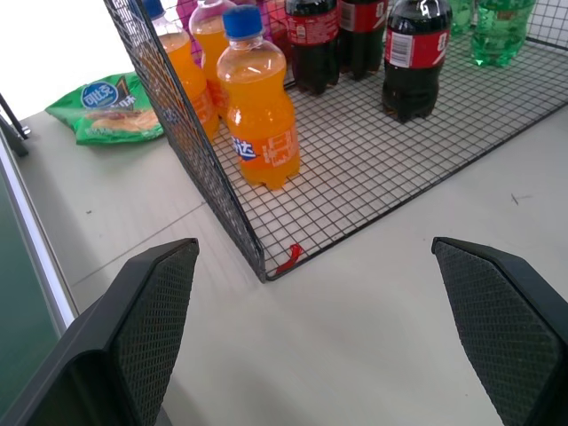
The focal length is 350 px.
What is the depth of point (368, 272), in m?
0.268
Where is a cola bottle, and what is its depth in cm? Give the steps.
Position in the image: (419, 24)
Endpoints: (385, 58), (443, 62)
Apparent size = sqrt((443 - 385)^2 + (62 - 58)^2) = 58 px
Actual size: about 5.6 cm
Distance from the camera = focal length * actual size / apparent size = 350 * 5.6 / 58 = 33.8 cm
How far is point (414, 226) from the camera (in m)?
0.290
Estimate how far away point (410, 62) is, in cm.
33.9
